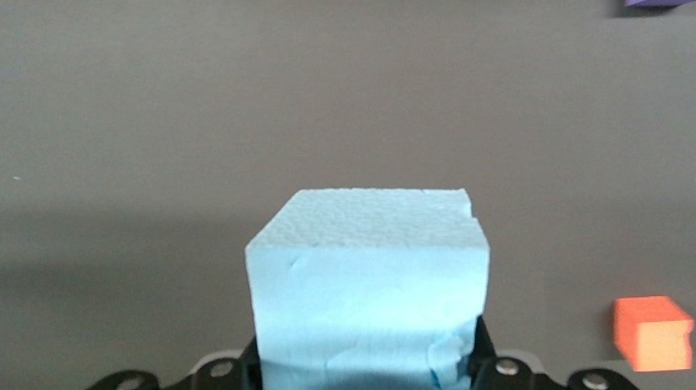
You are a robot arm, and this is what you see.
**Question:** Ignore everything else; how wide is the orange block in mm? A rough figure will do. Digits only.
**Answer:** 82

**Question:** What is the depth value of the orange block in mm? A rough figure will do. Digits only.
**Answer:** 541

